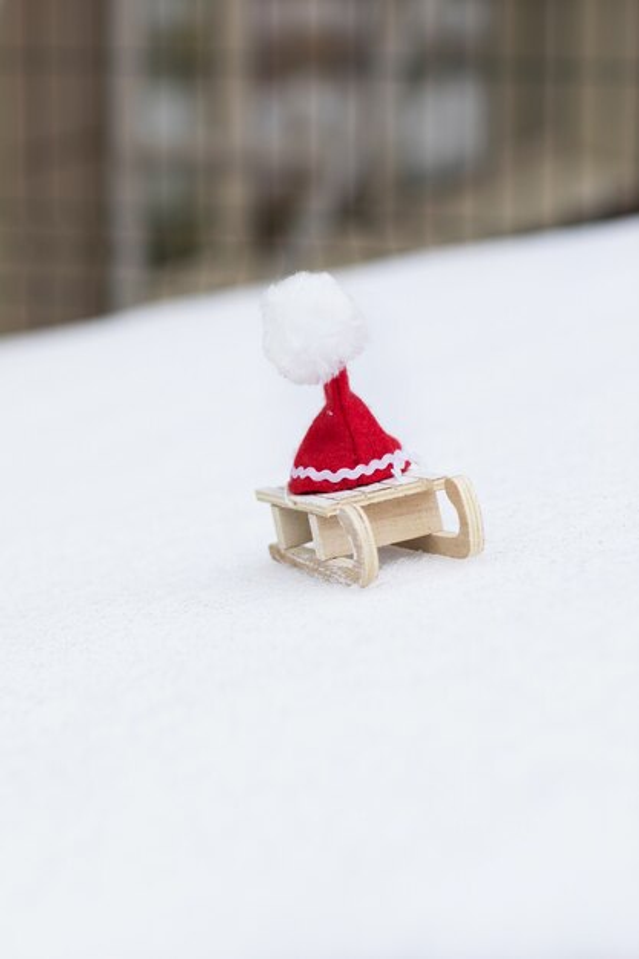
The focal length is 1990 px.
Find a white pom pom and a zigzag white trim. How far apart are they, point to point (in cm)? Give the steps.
White pom pom: at (310, 327), depth ~ 87.7 cm
Zigzag white trim: at (354, 471), depth ~ 88.4 cm
Offset in the image plane ~ 6.6 cm
Depth offset = 88.4 - 87.7 = 0.7 cm
Distance = sqrt(offset in the image plane**2 + depth offset**2) = sqrt(6.6**2 + 0.7**2) = 6.6 cm
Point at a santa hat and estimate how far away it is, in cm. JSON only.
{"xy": [324, 359], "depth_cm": 87.9}
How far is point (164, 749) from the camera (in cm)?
75.3
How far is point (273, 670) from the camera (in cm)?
79.3
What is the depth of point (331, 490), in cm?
88.6
